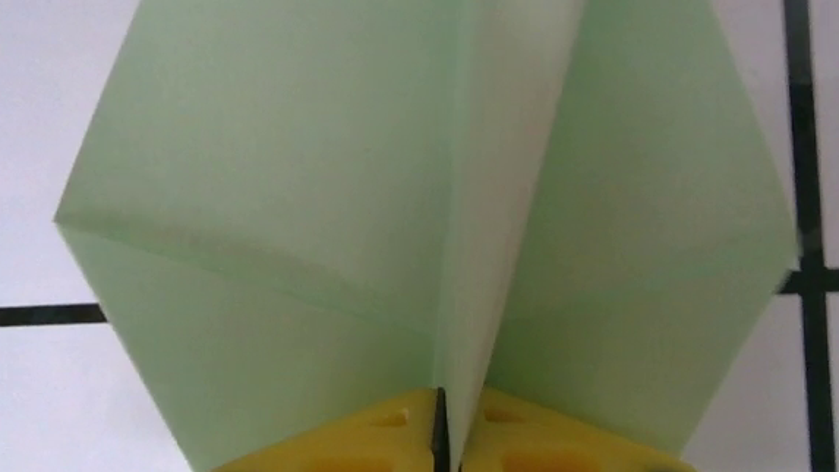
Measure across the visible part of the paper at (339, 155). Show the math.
Real span ≈ 12.3 cm
Endpoints: (76, 162), (763, 146)
Span in the image = sqrt((763 - 76)^2 + (162 - 146)^2) = 687 px
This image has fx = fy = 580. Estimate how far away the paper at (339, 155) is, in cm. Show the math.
Distance = focal length * real span / span in the image = 580 * 12.3 / 687 = 10.4 cm
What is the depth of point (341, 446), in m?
0.071
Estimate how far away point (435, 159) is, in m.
0.099
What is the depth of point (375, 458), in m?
0.070
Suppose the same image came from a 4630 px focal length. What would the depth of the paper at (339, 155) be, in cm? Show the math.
Distance = focal length * real span / span in the image = 4630 * 12.3 / 687 = 82.9 cm
